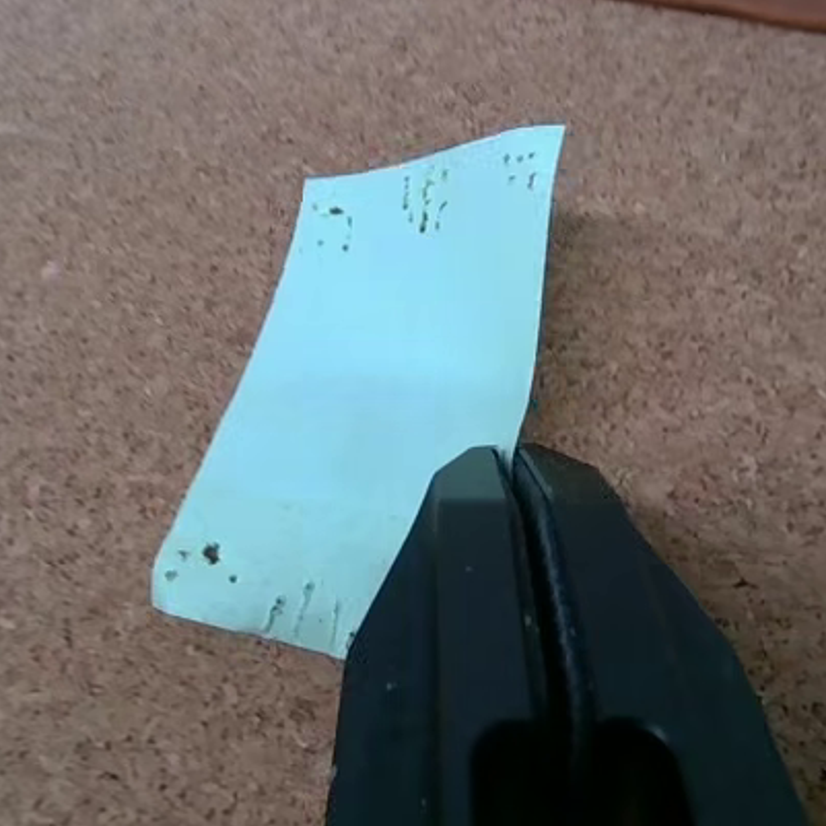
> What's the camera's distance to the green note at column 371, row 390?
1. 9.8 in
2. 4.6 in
2. 4.6 in
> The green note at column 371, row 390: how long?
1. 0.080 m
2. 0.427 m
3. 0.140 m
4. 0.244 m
1. 0.080 m
